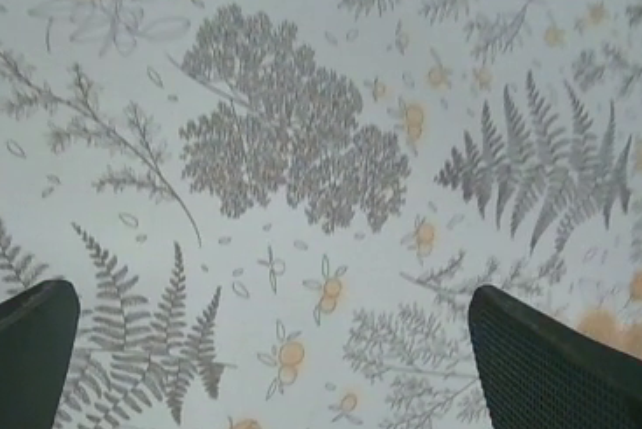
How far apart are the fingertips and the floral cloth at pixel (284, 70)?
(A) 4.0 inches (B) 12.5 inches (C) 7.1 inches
C
